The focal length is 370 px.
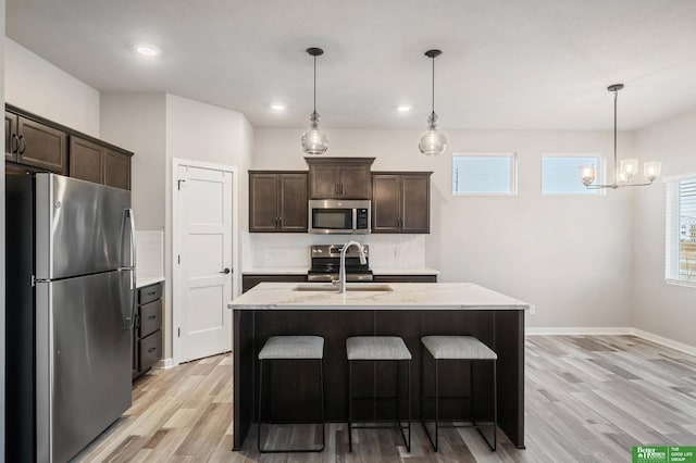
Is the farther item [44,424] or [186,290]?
[186,290]

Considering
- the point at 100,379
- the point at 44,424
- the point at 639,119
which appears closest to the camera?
the point at 44,424

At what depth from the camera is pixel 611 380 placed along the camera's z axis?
11.6 ft

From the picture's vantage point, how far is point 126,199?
2.74 metres

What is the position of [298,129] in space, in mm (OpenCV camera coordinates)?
(-693, -1424, 5250)

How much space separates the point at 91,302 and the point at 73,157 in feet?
4.63

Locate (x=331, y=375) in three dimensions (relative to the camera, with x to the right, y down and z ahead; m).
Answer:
(-0.12, 1.05, 2.73)

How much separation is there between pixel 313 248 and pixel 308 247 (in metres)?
0.12

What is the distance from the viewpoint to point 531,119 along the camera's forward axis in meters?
4.75

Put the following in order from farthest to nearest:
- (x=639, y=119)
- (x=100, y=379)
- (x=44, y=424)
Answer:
(x=639, y=119) → (x=100, y=379) → (x=44, y=424)

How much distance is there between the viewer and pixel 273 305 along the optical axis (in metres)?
2.34

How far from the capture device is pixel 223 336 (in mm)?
4387

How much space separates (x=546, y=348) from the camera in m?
4.57

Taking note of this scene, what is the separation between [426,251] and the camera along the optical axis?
526 centimetres

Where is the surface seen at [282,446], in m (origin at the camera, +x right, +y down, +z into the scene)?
(-0.43, 1.39, 2.43)

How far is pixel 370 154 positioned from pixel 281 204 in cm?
145

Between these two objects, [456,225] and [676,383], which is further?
[456,225]

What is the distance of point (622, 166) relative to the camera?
12.1 feet

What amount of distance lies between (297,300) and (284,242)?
2.79 m

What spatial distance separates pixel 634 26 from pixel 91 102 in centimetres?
477

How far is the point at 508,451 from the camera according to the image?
7.80ft

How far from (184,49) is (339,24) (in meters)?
1.30

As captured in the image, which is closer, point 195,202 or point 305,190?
point 195,202
